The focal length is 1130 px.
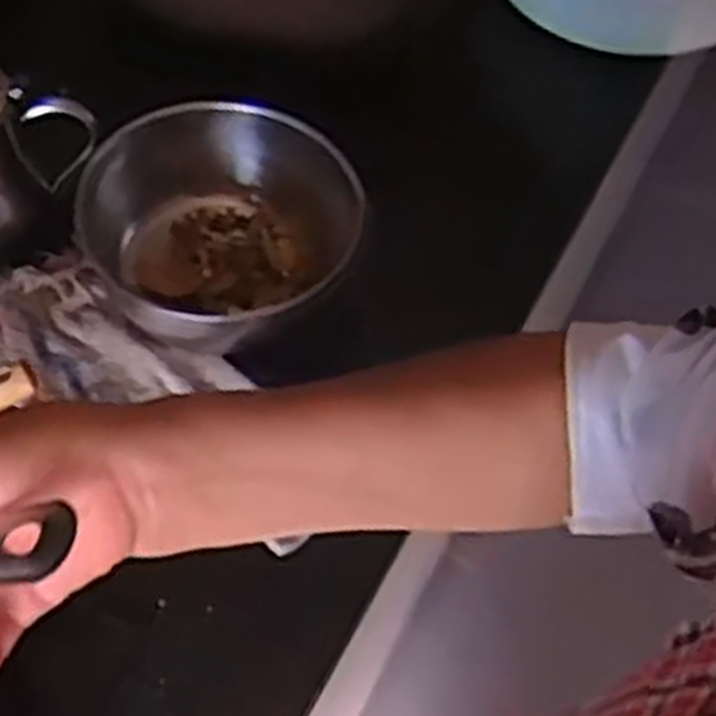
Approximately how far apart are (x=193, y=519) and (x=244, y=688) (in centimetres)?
33.2

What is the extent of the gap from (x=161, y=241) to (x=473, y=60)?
1.292 ft

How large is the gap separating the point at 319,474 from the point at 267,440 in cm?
2.4

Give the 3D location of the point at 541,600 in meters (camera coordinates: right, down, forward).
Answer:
(0.287, 0.387, 1.845)

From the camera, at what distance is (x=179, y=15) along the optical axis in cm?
100.1

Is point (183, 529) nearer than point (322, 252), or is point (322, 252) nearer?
point (183, 529)

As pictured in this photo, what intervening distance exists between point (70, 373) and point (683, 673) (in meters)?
0.607

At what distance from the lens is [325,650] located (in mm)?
712

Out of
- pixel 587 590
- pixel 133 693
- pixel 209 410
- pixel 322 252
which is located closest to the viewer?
pixel 209 410

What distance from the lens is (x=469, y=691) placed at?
1.851 m

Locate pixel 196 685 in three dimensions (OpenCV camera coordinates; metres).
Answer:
(-0.102, 0.206, 0.702)

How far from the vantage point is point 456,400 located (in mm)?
437

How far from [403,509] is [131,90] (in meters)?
0.756

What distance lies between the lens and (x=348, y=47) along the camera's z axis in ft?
3.371

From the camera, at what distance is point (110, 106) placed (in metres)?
1.099

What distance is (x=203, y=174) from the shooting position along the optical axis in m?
0.920

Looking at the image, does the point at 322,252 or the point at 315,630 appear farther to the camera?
the point at 322,252

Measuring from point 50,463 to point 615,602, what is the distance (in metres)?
1.594

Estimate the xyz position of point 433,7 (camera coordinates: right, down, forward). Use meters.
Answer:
(0.065, -0.312, 1.037)

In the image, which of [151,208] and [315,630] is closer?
[315,630]

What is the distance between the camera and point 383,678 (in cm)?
180.0

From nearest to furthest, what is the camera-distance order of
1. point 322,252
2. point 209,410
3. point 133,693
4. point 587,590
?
point 209,410, point 133,693, point 322,252, point 587,590

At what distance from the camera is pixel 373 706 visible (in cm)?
180.1
